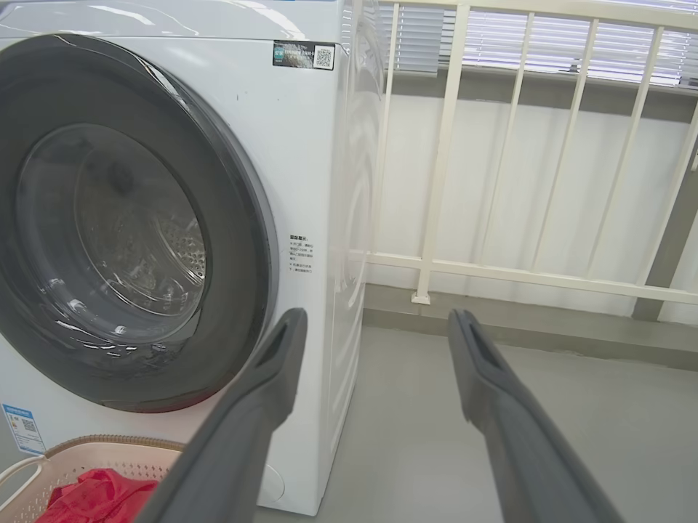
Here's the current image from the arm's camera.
Which sits further from the lens, the spot at [101, 163] or the spot at [595, 21]?
Looks like the spot at [595, 21].
Find the distance between the spot at [475, 123] and the camera. I need it in m.
Depth: 1.27 meters.
Can you tell how far the spot at [664, 241] is from the camera in m?
Roughly 1.22 meters.
From this vantage point, how far off is the spot at [403, 191] in m?
I'd say 1.37 meters.
Guess how far the spot at [422, 281] is from the lens. I need it in m.
Its depth is about 1.38 meters.
